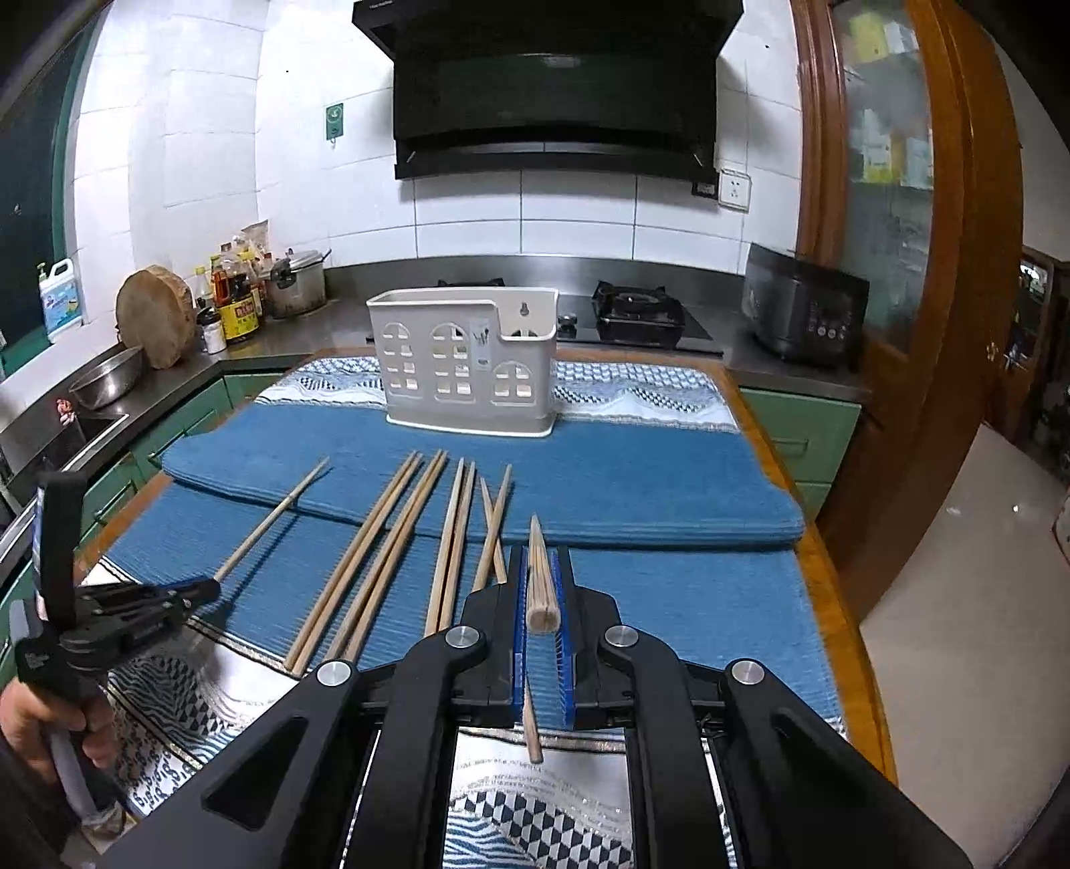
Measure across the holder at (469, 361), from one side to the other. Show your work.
Physical size ≈ 15.7 cm
Opposite edges: (460, 432), (463, 287)
Size in the image = √((463 - 460)² + (432 - 287)²) = 145 px
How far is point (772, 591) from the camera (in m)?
0.258
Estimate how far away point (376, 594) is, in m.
0.256
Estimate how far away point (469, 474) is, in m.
0.363
